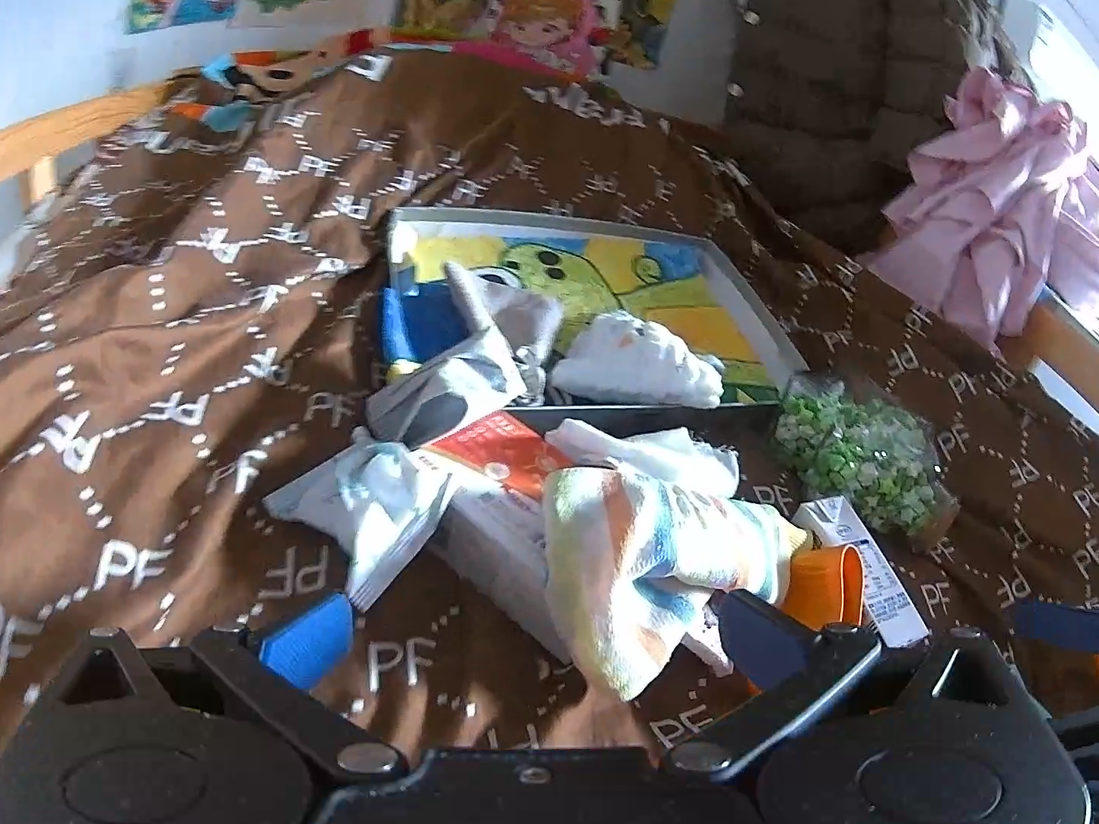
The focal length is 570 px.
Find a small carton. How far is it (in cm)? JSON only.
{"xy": [830, 518], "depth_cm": 32.7}
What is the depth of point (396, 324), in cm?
38.2
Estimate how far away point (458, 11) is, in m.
0.821
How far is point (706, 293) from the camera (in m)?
0.583
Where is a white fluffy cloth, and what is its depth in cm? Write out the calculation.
Position in the image: (624, 360)
Edges: (567, 354), (712, 362)
Size in pixels = √((712 - 567)² + (362 - 354)²) = 145 px
True size ≈ 11.2 cm
Distance = focal length · true size / size in pixels = 570 · 11.2 / 145 = 44.0 cm
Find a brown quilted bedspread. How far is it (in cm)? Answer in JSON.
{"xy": [179, 350], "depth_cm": 28.1}
